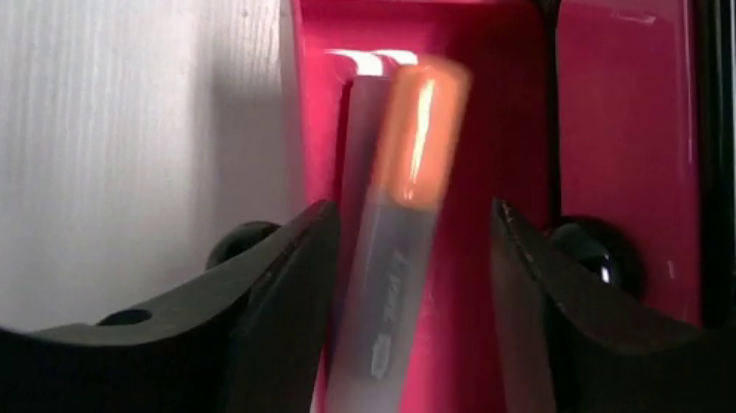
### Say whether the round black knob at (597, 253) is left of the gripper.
No.

